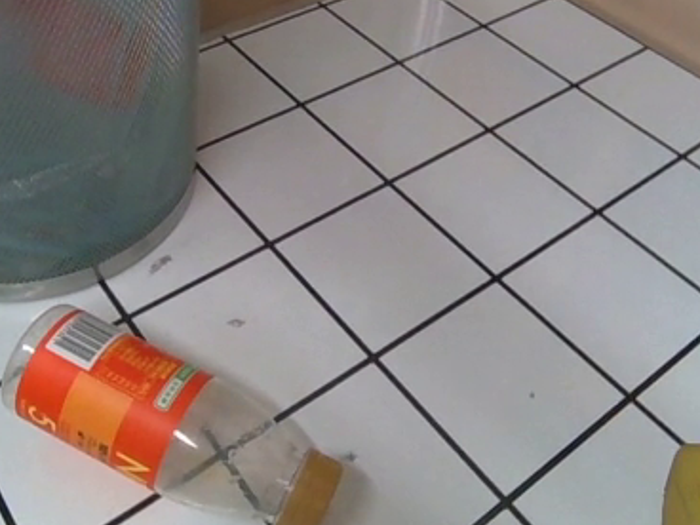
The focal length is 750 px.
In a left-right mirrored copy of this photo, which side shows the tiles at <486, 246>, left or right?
left
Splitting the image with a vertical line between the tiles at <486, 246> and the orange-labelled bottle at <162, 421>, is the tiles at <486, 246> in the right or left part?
right
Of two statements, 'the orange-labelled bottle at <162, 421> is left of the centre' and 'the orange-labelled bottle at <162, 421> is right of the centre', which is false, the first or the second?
the second
